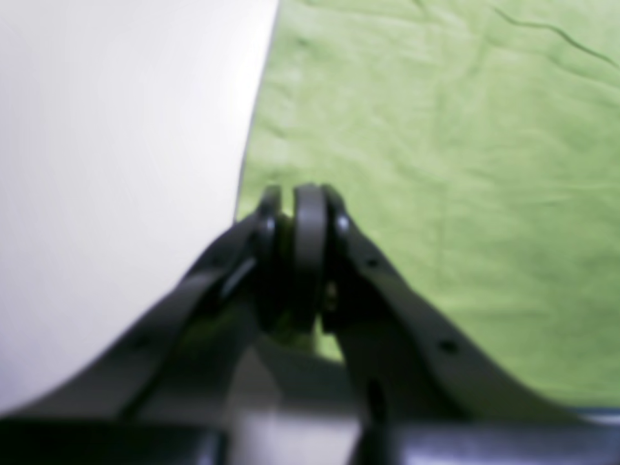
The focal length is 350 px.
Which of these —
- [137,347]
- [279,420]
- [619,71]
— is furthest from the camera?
[619,71]

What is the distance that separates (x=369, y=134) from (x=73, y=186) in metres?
0.139

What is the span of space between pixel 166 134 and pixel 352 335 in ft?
0.415

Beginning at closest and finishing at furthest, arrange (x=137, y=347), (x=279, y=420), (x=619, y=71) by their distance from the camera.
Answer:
(x=137, y=347)
(x=279, y=420)
(x=619, y=71)

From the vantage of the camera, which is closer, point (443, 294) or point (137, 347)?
point (137, 347)

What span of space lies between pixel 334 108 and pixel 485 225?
0.320ft

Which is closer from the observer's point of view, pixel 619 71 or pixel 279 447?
pixel 279 447

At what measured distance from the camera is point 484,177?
0.187m

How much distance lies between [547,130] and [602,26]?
0.084 metres

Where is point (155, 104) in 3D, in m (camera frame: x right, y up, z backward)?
(-0.072, 0.059, -0.160)

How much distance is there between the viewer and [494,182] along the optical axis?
188 millimetres

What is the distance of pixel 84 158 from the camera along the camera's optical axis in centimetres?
15.1

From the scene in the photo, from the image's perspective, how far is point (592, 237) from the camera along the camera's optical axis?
0.645 ft

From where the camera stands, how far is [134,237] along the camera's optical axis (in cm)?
15.1

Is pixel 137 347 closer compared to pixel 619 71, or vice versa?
pixel 137 347

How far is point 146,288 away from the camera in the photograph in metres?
0.150

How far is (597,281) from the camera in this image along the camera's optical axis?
19.4 cm

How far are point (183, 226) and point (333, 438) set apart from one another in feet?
0.386

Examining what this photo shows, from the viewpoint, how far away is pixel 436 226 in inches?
7.02

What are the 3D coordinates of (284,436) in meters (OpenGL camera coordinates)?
(-0.011, -0.091, -0.154)

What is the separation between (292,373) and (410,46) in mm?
175

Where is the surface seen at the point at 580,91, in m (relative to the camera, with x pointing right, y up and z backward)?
(0.155, 0.081, -0.207)

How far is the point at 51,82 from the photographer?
5.99 inches
